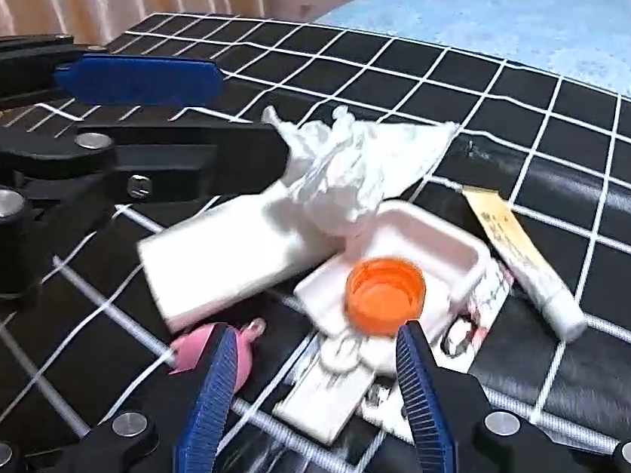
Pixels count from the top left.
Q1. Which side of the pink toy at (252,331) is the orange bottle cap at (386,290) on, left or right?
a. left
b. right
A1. b.

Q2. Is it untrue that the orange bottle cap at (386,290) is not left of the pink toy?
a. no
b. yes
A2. a.

